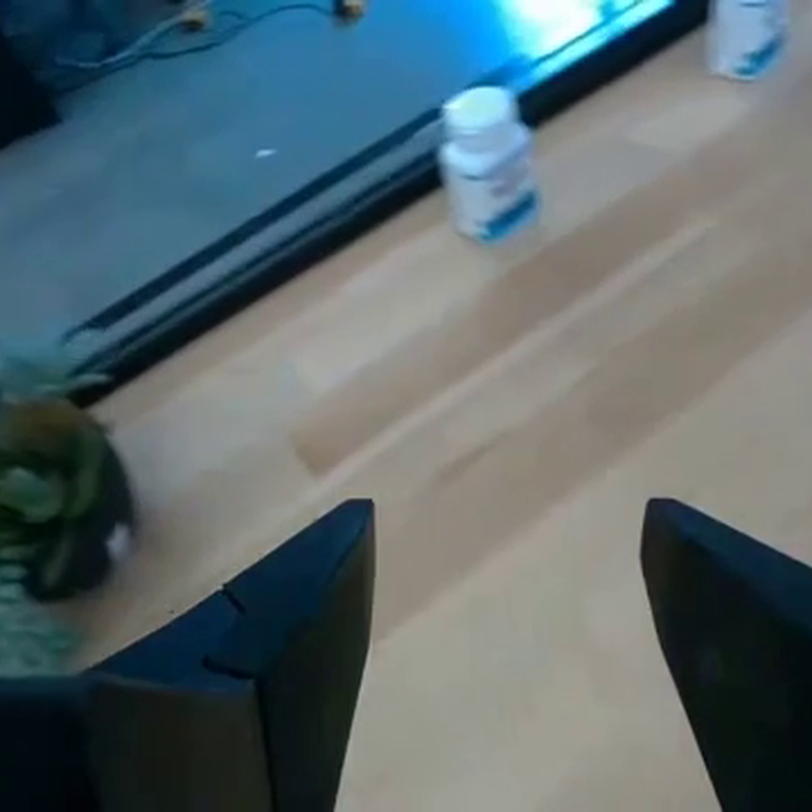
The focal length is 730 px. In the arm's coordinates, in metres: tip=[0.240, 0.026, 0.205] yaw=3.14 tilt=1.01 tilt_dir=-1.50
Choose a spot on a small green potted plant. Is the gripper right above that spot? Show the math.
Small green potted plant: pixel (3, 492)
Going straight down, the gripper lands at: (527, 806)
Offset right in the picture ≈ -0.203 m
Offset up in the picture ≈ 0.104 m
Picture right, in the arm's axes = (cos(yaw), sin(yaw)) = (cos(3.14), sin(3.14)) = (-1.000, 0.002)
Picture up, in the arm's axes = (-sin(yaw), cos(yaw)) = (-0.002, -1.000)
Move = offset right × picture right + offset up × picture up = -0.203 × (-1.000, 0.002) + 0.104 × (-0.002, -1.000) = (0.203, -0.104) m
Target = tip + move = (0.240, 0.026) + (0.203, -0.104) = (0.443, -0.078) m
Length of the move = √(0.203² + (-0.104)²) = 0.228 m
Lined up (within 0.02 m)? 0.228 ≥ 0.02, so no
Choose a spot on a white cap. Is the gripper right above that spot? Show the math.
White cap: pixel (479, 111)
Going straight down, the gripper lands at: (527, 806)
Offset right in the picture ≈ 0.001 m
Offset up in the picture ≈ 0.339 m
Picture right, in the arm's axes = (cos(yaw), sin(yaw)) = (cos(3.14), sin(3.14)) = (-1.000, 0.002)
Picture up, in the arm's axes = (-sin(yaw), cos(yaw)) = (-0.002, -1.000)
Move = offset right × picture right + offset up × picture up = 0.001 × (-1.000, 0.002) + 0.339 × (-0.002, -1.000) = (-0.002, -0.339) m
Target = tip + move = (0.240, 0.026) + (-0.002, -0.339) = (0.238, -0.313) m
Length of the move = √((-0.002)² + (-0.339)²) = 0.339 m
Lined up (within 0.02 m)? 0.339 ≥ 0.02, so no
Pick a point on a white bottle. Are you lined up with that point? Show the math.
White bottle: pixel (483, 156)
Going straight down, the gripper lands at: (527, 806)
Offset right in the picture ≈ 0.001 m
Offset up in the picture ≈ 0.323 m
Picture right, in the arm's axes = (cos(yaw), sin(yaw)) = (cos(3.14), sin(3.14)) = (-1.000, 0.002)
Picture up, in the arm's axes = (-sin(yaw), cos(yaw)) = (-0.002, -1.000)
Move = offset right × picture right + offset up × picture up = 0.001 × (-1.000, 0.002) + 0.323 × (-0.002, -1.000) = (-0.002, -0.323) m
Target = tip + move = (0.240, 0.026) + (-0.002, -0.323) = (0.238, -0.297) m
Length of the move = √((-0.002)² + (-0.323)²) = 0.323 m
Lined up (within 0.02 m)? 0.323 ≥ 0.02, so no
